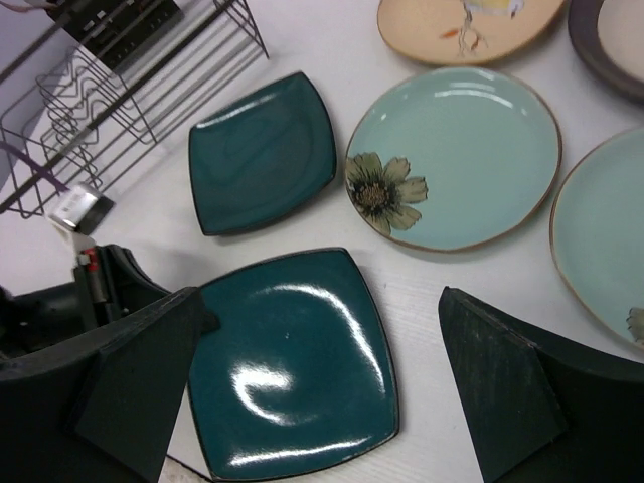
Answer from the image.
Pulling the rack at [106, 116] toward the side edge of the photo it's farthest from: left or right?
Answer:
Right
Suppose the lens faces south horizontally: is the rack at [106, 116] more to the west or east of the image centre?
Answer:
East
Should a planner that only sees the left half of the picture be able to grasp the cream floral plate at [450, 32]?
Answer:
No
